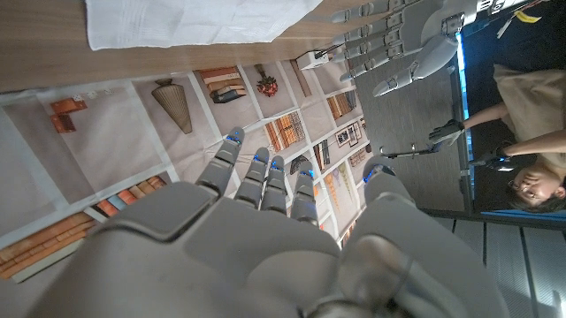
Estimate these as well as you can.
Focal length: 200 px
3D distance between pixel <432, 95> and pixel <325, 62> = 192.7 centimetres
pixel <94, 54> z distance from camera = 31.6 centimetres
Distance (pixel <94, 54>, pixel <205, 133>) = 26.3 centimetres
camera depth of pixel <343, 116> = 104.5 centimetres
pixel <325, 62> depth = 89.2 centimetres
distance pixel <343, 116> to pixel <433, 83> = 174.4 centimetres
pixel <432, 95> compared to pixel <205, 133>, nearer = pixel <205, 133>
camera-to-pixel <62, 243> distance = 36.9 centimetres
